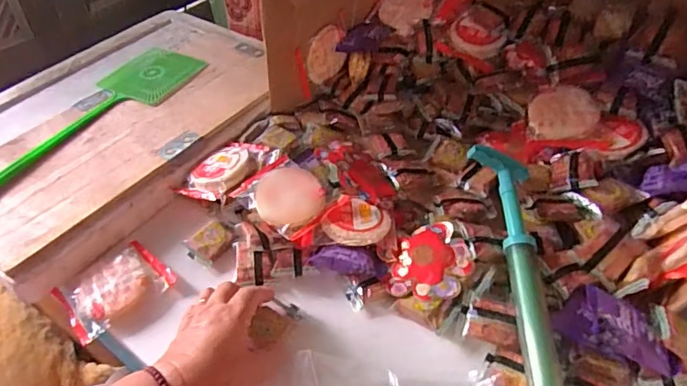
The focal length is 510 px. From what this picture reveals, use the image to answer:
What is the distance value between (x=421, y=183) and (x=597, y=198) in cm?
18.8

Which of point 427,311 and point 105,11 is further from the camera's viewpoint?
point 105,11

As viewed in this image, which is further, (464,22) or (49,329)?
(464,22)

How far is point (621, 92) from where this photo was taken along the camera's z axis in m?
0.636

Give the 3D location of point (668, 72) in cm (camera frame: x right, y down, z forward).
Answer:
(36.3, -13.6, 62.8)

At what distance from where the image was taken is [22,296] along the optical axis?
520 millimetres

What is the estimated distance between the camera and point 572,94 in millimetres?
660

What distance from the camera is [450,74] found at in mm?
755

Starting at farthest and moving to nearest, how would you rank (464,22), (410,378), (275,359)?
(464,22), (410,378), (275,359)

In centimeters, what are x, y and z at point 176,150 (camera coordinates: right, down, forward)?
(-22.1, -5.6, 65.7)

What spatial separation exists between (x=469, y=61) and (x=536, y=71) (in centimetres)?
8.6

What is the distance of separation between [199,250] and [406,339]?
0.808ft

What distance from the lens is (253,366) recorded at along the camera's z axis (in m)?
0.434

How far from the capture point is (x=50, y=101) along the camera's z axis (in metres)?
0.763

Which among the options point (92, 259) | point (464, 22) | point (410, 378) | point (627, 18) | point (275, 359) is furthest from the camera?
point (464, 22)

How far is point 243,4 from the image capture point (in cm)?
114.4

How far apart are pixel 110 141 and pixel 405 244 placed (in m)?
0.414

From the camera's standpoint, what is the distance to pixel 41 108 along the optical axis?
2.488 feet

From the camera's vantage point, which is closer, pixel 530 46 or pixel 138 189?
pixel 138 189

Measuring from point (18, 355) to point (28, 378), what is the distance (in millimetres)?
30

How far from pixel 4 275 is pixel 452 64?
2.086 ft

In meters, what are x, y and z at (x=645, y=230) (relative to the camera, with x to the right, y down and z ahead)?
(0.307, 0.039, 0.567)

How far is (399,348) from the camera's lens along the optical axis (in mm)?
511
